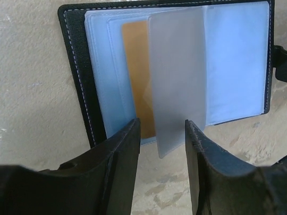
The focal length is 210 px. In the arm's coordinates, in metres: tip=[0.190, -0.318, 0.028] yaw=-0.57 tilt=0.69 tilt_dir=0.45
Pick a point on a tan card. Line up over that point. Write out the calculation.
Tan card: at (135, 66)
Spot straight below the gripper: (158, 119)
Error right in the picture ~ -0.016 m
Error up in the picture ~ 0.041 m
Picture right, in the arm's axes = (cos(yaw), sin(yaw)) = (cos(-0.57), sin(-0.57)) = (0.842, -0.540)
Picture up, in the arm's axes = (-sin(yaw), cos(yaw)) = (0.540, 0.842)
Move = error right * picture right + error up * picture up = -0.016 * (0.842, -0.540) + 0.041 * (0.540, 0.842) = (0.009, 0.043) m
New position = tip + move = (0.190, -0.318) + (0.009, 0.043) = (0.199, -0.275) m
Distance to move = sqrt(0.009**2 + 0.043**2) = 0.044 m
Already lined up (within 0.02 m)? 0.044 >= 0.02, so no
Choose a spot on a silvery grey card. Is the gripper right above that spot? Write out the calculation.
Silvery grey card: at (178, 77)
Spot straight below the gripper: (158, 119)
Error right in the picture ~ 0.016 m
Error up in the picture ~ 0.031 m
Picture right, in the arm's axes = (cos(yaw), sin(yaw)) = (cos(-0.57), sin(-0.57)) = (0.842, -0.540)
Picture up, in the arm's axes = (-sin(yaw), cos(yaw)) = (0.540, 0.842)
Move = error right * picture right + error up * picture up = 0.016 * (0.842, -0.540) + 0.031 * (0.540, 0.842) = (0.030, 0.017) m
New position = tip + move = (0.190, -0.318) + (0.030, 0.017) = (0.220, -0.301) m
Distance to move = sqrt(0.030**2 + 0.017**2) = 0.034 m
Lined up (within 0.02 m)? 0.034 >= 0.02, so no
